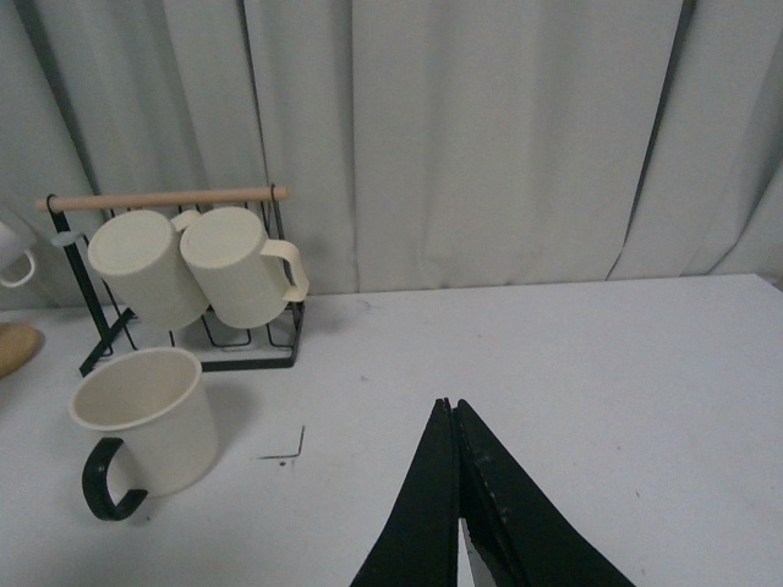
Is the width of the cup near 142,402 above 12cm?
no
